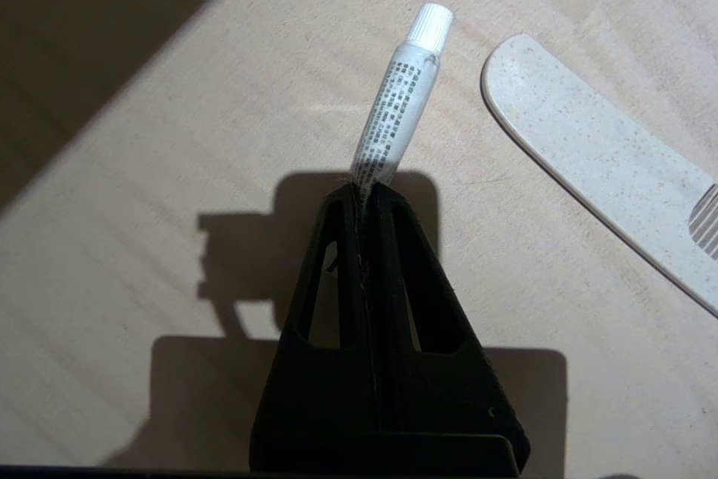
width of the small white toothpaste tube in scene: 0.5 inches
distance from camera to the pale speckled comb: 4.8 inches
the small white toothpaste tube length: 2.0 inches
